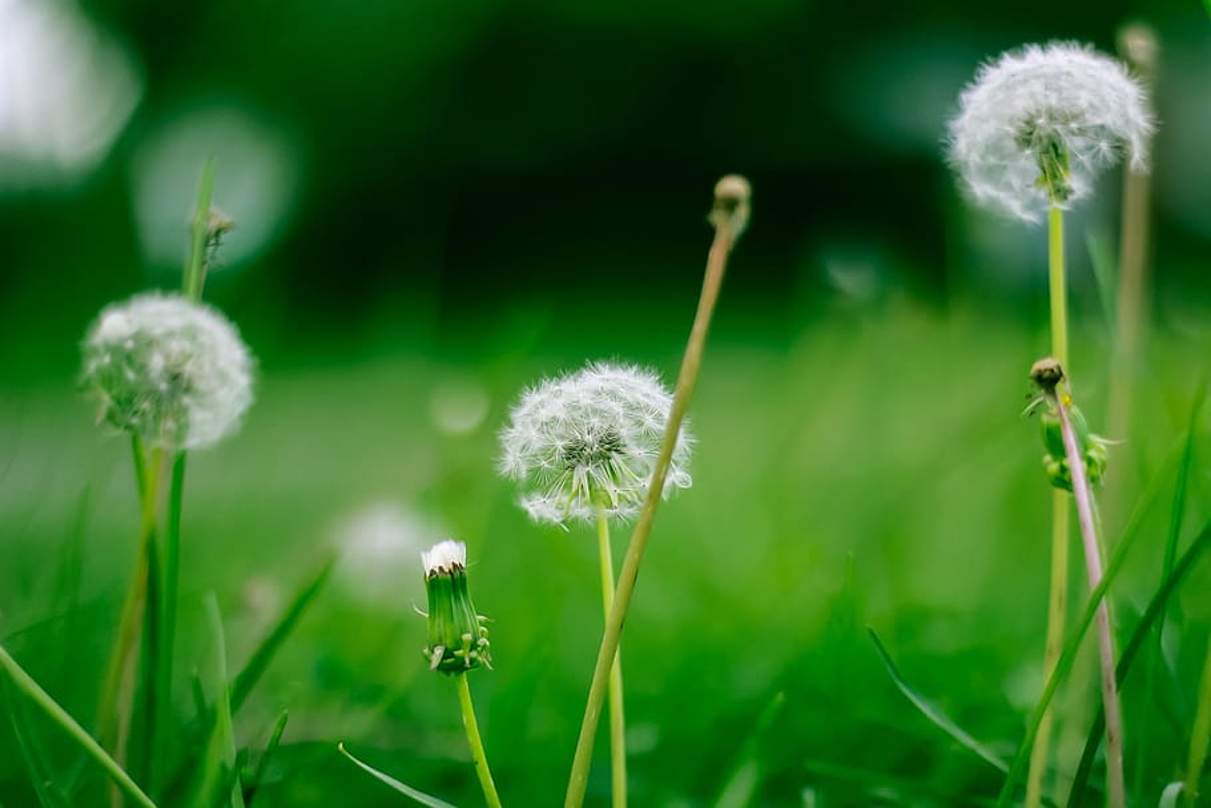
**Could you estimate how far the bare flower stalk at (x=1129, y=260) is from the camera? A rough figure will do.**
Around 478 millimetres

**In this image, is the grass blade at (x=276, y=639) over 300 millimetres away from the camera? (yes/no)**
Yes

**What is the direct line distance between the bare flower stalk at (x=1129, y=260) and the green stem at (x=168, y=616)? A rough figure will do.**
Around 279 millimetres

**Find the depth of the green stem at (x=168, y=616). A rough figure will do.**
Around 425 millimetres

